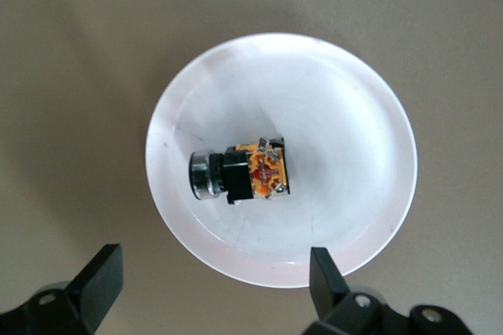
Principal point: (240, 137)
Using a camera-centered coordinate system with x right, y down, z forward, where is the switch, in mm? (0, 22, 211)
